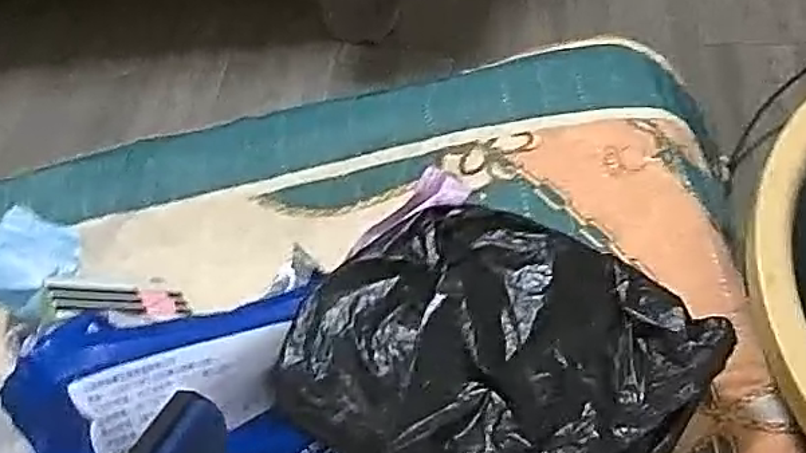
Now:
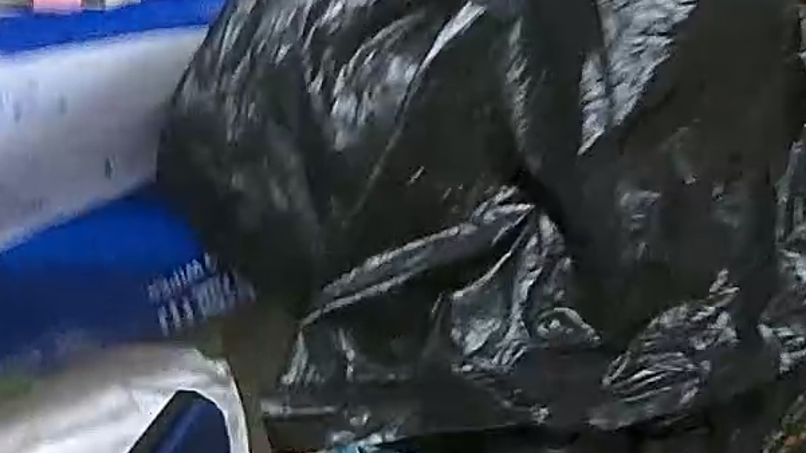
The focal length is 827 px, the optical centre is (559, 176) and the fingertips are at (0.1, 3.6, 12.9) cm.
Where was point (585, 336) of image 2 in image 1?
[524, 445]
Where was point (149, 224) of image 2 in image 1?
[276, 430]
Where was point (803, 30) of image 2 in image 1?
[616, 275]
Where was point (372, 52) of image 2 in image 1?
[388, 325]
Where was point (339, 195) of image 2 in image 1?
[385, 400]
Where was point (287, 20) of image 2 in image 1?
[338, 313]
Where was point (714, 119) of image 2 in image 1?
[573, 332]
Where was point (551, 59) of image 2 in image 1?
[484, 315]
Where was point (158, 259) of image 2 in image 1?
[285, 449]
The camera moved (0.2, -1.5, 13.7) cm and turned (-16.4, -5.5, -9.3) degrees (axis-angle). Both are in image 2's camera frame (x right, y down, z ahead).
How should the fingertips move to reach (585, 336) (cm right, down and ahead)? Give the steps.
In image 1: (524, 445)
Lens distortion: too large to triangulate
Depth by eye ≈ 12.5 cm
Right of the camera = (x - centre x) · depth / focal length = (585 - 559) · 12.5 / 827 = 0.4 cm
Down from the camera = (y - centre y) · depth / focal length = (336 - 176) · 12.5 / 827 = 2.4 cm
Offset = (right, down, depth) - fingertips = (0.4, 2.4, 12.5) - (0.1, 3.6, 12.9) = (0.3, -1.2, -0.4) cm
Between the fingers? maybe
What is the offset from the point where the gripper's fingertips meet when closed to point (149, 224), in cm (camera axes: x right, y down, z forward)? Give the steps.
In image 1: (276, 430)
Lens distortion: large, but it mostly cancels out here
Corrected for the turn = (276, 430) rotated by (16.4, 5.5, 9.3) degrees = (355, 144)
Parallax in x = 355 - 149 = 206 px
Pixels from centre = 355 - 559 = -204 px
Depth = (focal length · move right - pixels from centre · move ahead) / parallax = (827 · 0.2 - (-204) · 13.7) / 206 = (165.4 - (-2794.8)) / 206 = 2960.2 / 206 = 14.4 cm
Right of the camera ≈ -7.8 cm
Down from the camera ≈ 0.9 cm
Offset = (right, down, depth) - fingertips = (-7.8, 0.9, 14.4) - (0.1, 3.6, 12.9) = (-7.9, -2.7, 1.5) cm
Between the fingers? no
